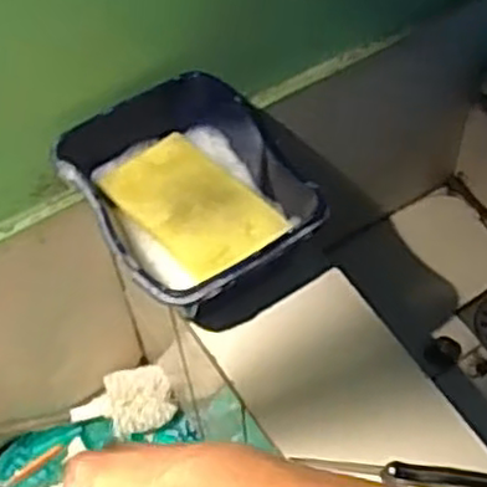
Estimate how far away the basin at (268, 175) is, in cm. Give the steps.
Edges: (129, 98), (252, 271)
Physical span across the line of sight ≈ 18.1 cm
Span in pixels = √((252 - 129)² + (271 - 98)²) = 212 px
Focal length ≈ 820 px
Distance from the camera = focal length · physical span / span in pixels = 820 · 18.1 / 212 = 70.0 cm
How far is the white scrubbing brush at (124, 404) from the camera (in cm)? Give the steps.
Edges: (69, 417), (174, 393)
Physical span across the line of sight ≈ 12.6 cm
Span in pixels = √((174 - 69)² + (417 - 393)²) = 108 px
Distance from the camera = focal length · physical span / span in pixels = 820 · 12.6 / 108 = 95.7 cm
